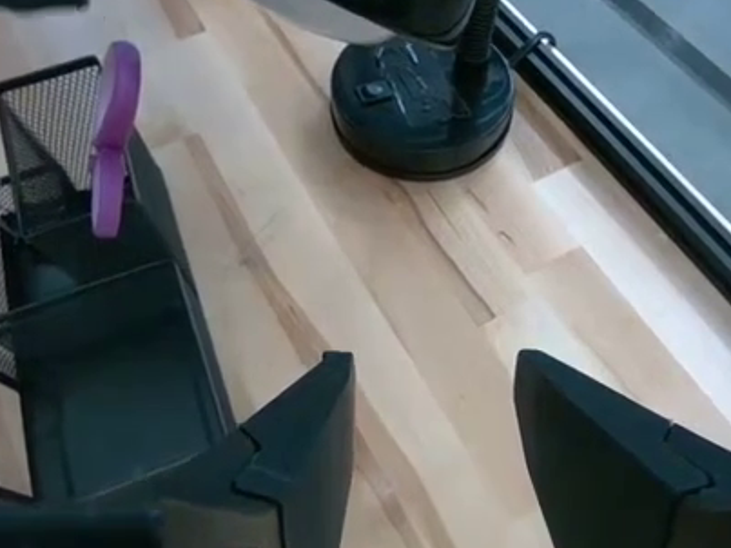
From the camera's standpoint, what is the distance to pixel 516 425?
0.31 m

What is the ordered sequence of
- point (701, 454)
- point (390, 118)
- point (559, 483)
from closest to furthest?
point (701, 454)
point (559, 483)
point (390, 118)

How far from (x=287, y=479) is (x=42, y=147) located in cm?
33.2

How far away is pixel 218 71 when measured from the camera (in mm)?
445

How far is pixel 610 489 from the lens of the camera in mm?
74

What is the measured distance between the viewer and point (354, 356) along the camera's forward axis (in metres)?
0.33

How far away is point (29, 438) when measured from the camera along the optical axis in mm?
315

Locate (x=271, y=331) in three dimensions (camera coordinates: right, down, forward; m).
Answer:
(-0.054, 0.033, 0.343)

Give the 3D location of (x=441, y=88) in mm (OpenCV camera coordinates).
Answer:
(51, -122, 391)

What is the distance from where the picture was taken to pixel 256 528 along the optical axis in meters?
0.05

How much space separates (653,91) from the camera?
65.04 inches

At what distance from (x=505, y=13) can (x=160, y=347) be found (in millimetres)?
339

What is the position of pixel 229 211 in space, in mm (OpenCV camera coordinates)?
(-86, -40, 384)

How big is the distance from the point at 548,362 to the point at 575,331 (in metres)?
0.25

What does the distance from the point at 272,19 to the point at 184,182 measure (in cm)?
16.6

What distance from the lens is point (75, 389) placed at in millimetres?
328

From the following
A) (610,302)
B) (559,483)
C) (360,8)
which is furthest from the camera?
(610,302)

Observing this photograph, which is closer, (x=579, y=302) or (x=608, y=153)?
(x=579, y=302)

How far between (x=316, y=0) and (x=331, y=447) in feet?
0.46

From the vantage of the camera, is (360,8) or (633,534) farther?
(360,8)

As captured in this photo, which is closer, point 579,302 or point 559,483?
point 559,483

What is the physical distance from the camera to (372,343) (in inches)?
13.26

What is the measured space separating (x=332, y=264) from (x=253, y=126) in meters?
0.13
